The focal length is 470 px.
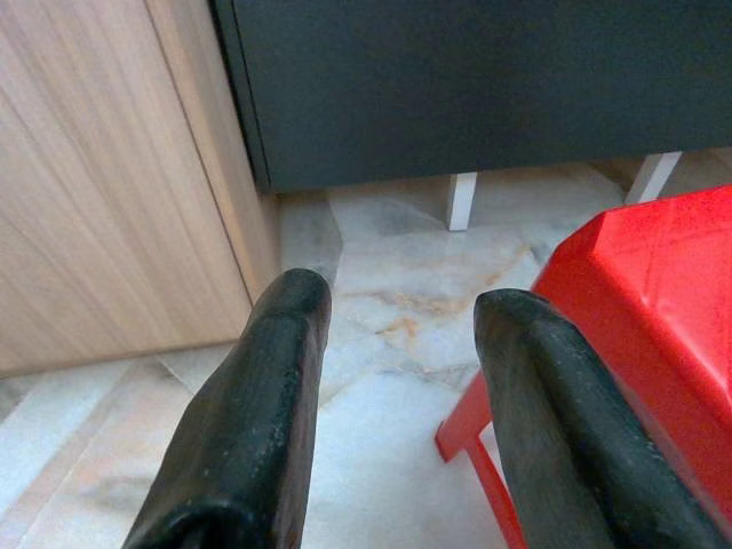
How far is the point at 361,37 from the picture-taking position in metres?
0.55

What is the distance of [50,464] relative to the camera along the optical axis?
0.65 m

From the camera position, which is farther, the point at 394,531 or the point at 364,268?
the point at 364,268

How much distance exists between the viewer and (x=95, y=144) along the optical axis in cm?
42.2

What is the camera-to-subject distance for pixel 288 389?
0.06 m

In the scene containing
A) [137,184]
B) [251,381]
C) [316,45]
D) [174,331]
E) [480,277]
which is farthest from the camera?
[480,277]

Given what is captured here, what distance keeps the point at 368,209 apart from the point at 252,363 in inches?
37.05

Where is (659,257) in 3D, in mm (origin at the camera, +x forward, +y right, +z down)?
(298, 191, -8)

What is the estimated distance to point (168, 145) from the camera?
17.07 inches

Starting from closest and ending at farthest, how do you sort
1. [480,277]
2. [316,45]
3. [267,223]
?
[316,45]
[267,223]
[480,277]

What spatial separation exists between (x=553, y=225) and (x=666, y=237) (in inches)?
26.84

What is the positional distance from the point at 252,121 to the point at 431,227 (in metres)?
0.46

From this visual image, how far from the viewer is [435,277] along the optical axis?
2.854 feet

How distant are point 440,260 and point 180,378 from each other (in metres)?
0.51

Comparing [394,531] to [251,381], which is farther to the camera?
[394,531]

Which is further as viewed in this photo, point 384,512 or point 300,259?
point 300,259

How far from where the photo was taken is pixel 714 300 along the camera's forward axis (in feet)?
0.90

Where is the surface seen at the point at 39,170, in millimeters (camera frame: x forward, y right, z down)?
(433, -306, -93)

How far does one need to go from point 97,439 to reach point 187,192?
43.2cm

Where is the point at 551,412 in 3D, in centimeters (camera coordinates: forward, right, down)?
(6.5, 2.6, 2.0)

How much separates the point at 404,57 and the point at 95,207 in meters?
0.40

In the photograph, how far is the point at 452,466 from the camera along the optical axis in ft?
2.10

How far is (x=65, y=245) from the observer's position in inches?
19.90
